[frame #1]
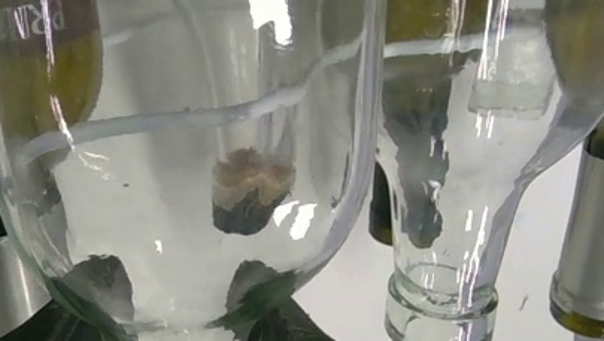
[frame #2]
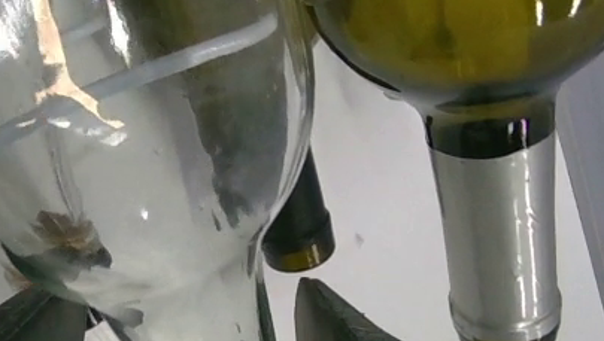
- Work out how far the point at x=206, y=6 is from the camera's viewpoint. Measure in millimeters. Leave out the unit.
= 101
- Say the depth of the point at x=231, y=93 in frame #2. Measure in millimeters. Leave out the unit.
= 106
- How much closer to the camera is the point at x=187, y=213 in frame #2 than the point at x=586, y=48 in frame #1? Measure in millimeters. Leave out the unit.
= 39
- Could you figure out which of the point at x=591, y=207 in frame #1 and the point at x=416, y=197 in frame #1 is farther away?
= point at x=591, y=207 in frame #1
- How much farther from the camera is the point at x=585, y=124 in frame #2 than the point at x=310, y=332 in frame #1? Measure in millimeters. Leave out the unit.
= 379
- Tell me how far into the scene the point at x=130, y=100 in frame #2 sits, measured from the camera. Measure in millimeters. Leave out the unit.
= 96
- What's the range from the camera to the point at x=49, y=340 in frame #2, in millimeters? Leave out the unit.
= 113
